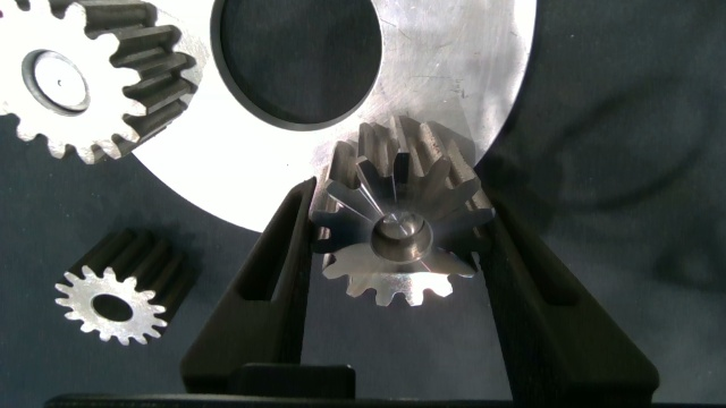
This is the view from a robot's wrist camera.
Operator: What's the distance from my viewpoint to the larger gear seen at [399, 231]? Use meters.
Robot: ~0.107 m.
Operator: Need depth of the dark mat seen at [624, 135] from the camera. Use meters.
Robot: ~0.128 m.
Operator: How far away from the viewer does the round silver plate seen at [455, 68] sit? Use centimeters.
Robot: ~10.9 cm.
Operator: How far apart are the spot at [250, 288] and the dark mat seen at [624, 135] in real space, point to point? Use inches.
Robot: ~5.2 in.
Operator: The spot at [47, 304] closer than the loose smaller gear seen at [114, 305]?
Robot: No.
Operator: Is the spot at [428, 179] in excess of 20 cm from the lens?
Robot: No.
